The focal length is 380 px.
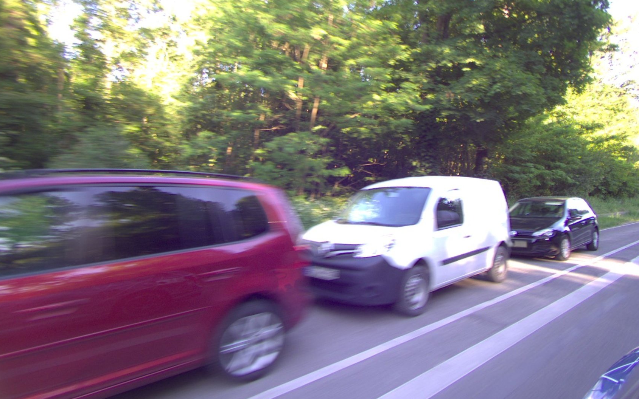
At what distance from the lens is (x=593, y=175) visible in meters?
30.7

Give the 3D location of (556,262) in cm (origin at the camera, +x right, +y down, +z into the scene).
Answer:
(513, 132, 826)

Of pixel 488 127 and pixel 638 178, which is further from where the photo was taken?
pixel 638 178

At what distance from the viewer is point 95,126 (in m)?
11.9

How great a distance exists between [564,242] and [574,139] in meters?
21.9

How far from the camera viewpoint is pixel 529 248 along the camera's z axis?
8.88 meters

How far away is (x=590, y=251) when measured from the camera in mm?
9943

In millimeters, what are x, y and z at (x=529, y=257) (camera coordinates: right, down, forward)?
(4948, 1320, 8987)

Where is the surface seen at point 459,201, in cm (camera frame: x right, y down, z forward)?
(220, 3, 597)

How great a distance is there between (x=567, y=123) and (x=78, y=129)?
98.5ft

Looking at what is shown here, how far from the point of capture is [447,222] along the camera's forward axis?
5.12m

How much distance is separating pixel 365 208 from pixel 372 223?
63 cm

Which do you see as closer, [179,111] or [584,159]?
[179,111]

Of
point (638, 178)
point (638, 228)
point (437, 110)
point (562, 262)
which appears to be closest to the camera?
point (562, 262)

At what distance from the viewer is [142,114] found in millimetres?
14595

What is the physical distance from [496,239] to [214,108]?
63.3 ft

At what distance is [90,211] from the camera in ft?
7.59

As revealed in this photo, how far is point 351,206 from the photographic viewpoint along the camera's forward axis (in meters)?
6.17

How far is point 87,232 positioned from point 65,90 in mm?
10698

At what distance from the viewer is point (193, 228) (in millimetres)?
2793

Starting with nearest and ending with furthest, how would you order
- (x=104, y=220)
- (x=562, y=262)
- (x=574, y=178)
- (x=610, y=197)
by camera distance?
1. (x=104, y=220)
2. (x=562, y=262)
3. (x=574, y=178)
4. (x=610, y=197)

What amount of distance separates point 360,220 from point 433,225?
3.26 ft

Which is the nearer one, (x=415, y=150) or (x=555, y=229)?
(x=555, y=229)
